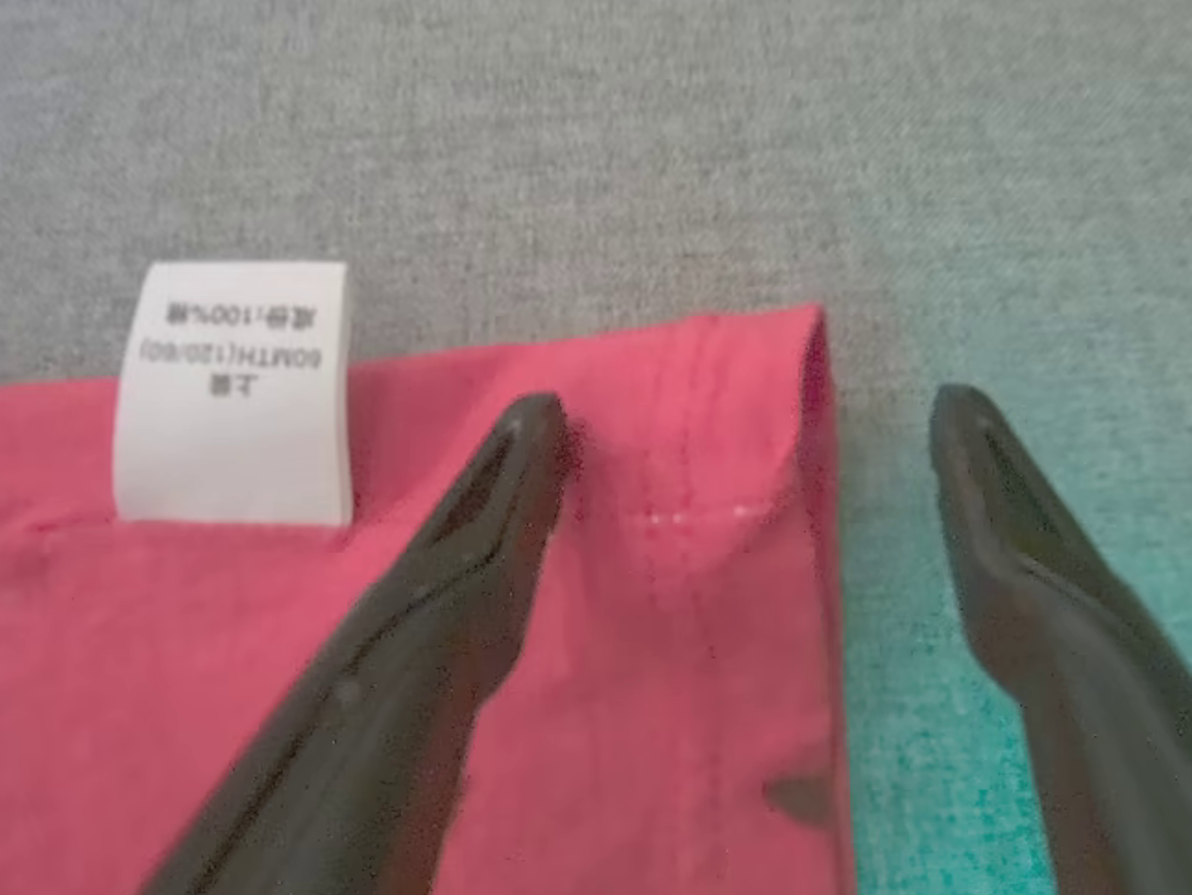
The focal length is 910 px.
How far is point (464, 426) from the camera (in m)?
0.112
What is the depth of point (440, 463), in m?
0.111
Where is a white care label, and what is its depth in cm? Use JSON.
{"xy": [235, 352], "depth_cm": 10.5}
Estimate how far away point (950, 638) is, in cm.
10.5
